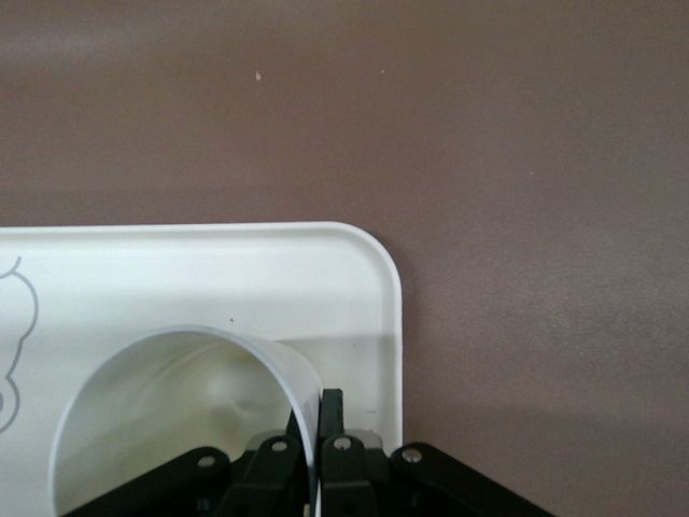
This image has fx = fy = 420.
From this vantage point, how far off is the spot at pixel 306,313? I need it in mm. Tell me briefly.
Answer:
Around 195 millimeters.
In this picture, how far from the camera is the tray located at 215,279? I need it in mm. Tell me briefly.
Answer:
It's roughly 202 millimeters from the lens.
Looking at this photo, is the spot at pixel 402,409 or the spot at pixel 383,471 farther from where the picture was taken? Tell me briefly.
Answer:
The more distant is the spot at pixel 402,409.
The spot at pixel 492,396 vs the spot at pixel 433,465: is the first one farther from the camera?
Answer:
Yes.
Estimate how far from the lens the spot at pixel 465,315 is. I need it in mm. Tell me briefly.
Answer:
Somewhere near 192 millimeters.
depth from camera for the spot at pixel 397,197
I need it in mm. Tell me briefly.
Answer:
The camera is 202 millimeters from the spot at pixel 397,197.
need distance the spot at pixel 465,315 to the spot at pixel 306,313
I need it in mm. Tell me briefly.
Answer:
approx 74 millimeters
